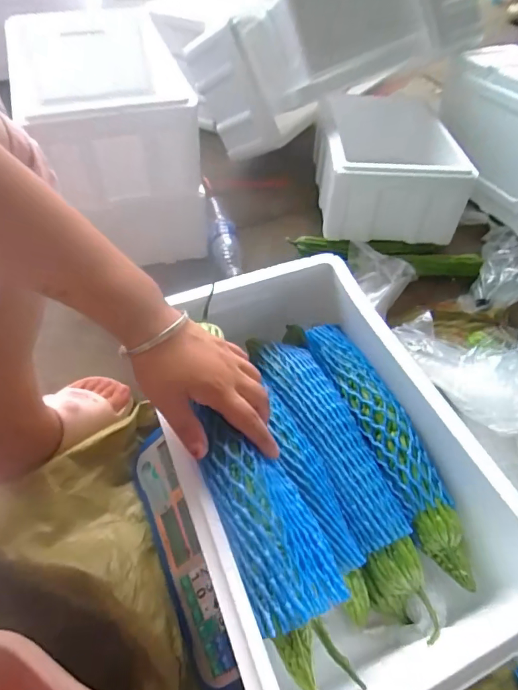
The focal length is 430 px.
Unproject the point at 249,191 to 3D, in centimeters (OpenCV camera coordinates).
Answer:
(-2.3, -36.7, 103.1)

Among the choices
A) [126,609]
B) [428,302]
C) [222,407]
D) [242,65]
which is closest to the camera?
[222,407]

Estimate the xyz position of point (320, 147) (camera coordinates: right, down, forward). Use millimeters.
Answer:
(129, -410, 901)

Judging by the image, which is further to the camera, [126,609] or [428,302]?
[428,302]

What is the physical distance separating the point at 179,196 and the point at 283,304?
1.262 ft

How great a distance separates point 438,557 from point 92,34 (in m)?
1.038

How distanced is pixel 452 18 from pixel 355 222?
50.9cm

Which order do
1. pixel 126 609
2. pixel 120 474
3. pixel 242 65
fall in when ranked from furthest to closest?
pixel 242 65 > pixel 120 474 > pixel 126 609

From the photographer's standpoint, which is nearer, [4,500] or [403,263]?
[4,500]

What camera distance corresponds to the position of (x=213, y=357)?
0.359m

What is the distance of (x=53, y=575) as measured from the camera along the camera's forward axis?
0.498m

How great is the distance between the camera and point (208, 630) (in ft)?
1.591

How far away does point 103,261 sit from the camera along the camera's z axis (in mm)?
327

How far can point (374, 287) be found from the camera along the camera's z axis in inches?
31.29

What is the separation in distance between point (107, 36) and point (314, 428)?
0.857 meters

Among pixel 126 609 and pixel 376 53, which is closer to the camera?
pixel 126 609

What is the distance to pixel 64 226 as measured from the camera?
1.002ft

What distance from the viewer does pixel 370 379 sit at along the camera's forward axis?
0.456 metres

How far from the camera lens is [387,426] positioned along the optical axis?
16.87 inches

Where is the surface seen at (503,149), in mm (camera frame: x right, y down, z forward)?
(486, -387, 859)

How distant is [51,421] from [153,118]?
462 millimetres

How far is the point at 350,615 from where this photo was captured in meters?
0.394

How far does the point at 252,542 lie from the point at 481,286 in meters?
0.705
